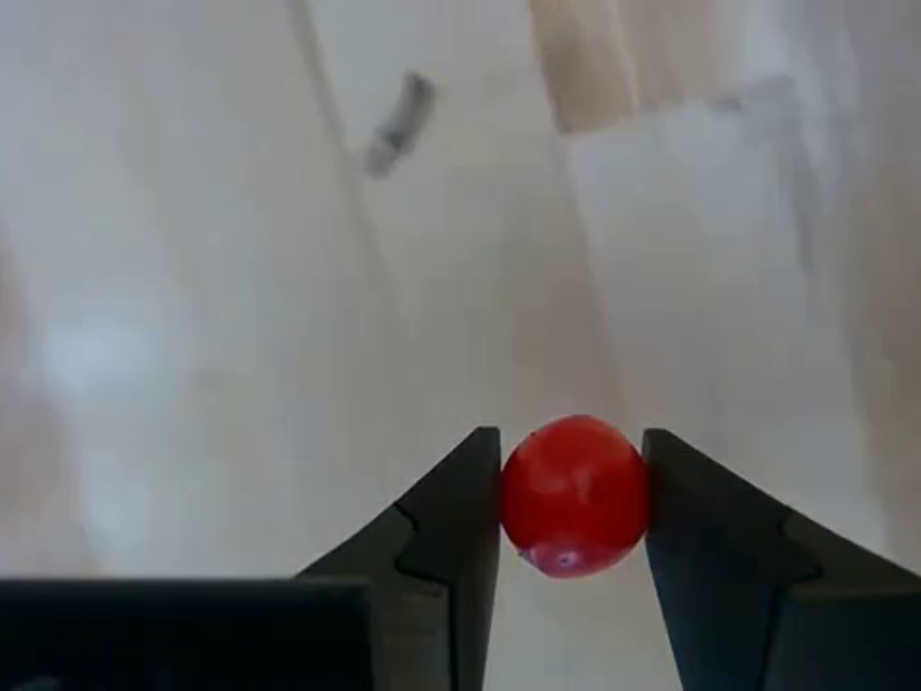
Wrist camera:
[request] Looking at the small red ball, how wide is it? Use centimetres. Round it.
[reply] ~2 cm
